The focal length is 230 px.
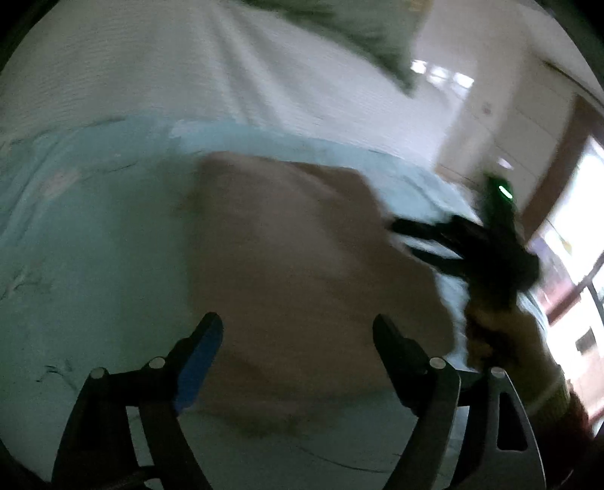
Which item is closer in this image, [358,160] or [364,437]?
[364,437]

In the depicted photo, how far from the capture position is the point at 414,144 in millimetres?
588

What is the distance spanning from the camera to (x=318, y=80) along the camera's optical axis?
37.1 cm

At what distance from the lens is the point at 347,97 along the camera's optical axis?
422 millimetres

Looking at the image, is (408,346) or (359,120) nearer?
(408,346)

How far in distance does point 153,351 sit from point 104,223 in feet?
0.44

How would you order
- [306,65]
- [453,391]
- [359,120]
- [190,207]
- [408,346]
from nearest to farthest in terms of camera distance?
[453,391] → [408,346] → [190,207] → [306,65] → [359,120]

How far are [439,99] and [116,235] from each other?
863 millimetres

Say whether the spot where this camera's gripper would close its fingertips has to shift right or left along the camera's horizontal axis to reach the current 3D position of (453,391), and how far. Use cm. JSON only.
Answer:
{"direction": "right", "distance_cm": 4.9}

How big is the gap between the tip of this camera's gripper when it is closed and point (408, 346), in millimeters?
68

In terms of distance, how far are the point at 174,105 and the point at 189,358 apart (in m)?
0.41

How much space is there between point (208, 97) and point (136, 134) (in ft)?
0.45

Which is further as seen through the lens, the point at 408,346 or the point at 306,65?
the point at 306,65

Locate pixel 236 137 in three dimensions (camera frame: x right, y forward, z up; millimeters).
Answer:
(-107, 359, 194)

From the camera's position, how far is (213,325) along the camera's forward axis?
9.6 centimetres

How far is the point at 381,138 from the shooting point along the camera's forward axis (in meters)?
0.53

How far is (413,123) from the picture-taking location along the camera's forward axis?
540 millimetres

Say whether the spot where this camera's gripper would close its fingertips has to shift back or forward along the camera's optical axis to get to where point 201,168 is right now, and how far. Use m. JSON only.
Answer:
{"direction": "forward", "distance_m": 0.143}

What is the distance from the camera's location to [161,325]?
147mm

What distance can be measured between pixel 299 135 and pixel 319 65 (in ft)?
0.53

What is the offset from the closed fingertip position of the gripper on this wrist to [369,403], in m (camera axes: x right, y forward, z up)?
(0.057, 0.020, -0.089)

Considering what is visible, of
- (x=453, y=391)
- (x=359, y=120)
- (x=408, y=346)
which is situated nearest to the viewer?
(x=453, y=391)

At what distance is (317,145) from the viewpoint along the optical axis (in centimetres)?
44.3

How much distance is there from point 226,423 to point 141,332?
90 mm

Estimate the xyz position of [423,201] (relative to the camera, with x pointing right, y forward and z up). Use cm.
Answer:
(28.7, 47.3, 11.1)

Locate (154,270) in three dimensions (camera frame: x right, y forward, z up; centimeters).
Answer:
(-12.1, 16.9, -1.8)

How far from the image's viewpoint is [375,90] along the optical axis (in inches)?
17.21
